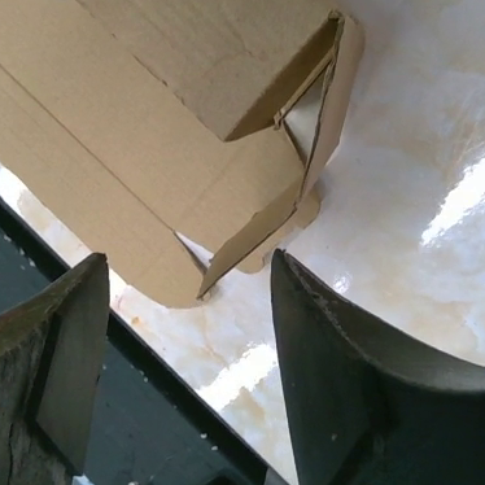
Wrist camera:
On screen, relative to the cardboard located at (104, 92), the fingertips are lower.
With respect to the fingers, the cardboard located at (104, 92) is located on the left.
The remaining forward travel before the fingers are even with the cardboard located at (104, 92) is 134 mm.
